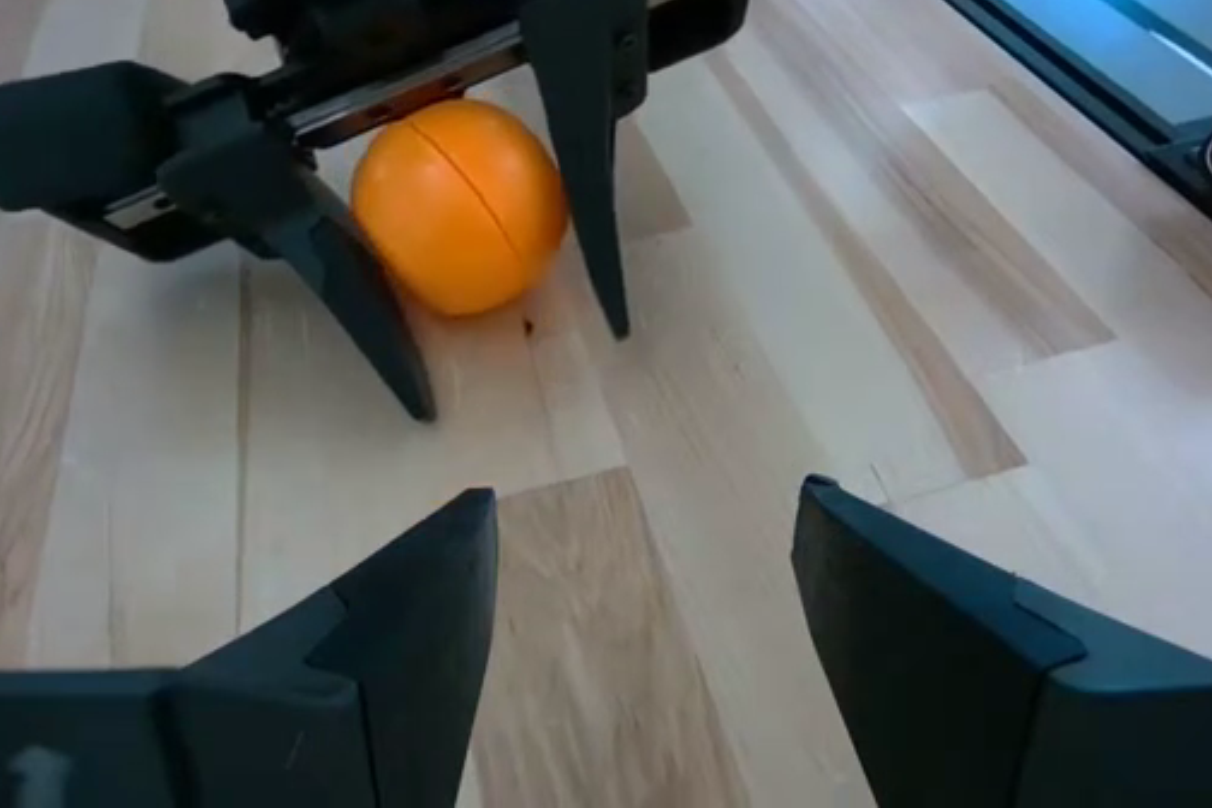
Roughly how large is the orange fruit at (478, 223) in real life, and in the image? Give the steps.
Actual span ~ 5.1 cm
Edges: (395, 121), (530, 287)
Span in the image = sqrt((530 - 395)**2 + (287 - 121)**2) = 214 px
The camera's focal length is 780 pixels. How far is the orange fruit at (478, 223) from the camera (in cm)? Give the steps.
Depth = focal length * actual span / span in the image = 780 * 5.1 / 214 = 18.6 cm
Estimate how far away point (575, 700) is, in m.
0.15
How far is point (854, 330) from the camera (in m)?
0.21
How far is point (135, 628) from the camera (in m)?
0.17
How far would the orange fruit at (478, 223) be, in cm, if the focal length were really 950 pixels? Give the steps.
Depth = focal length * actual span / span in the image = 950 * 5.1 / 214 = 22.6 cm
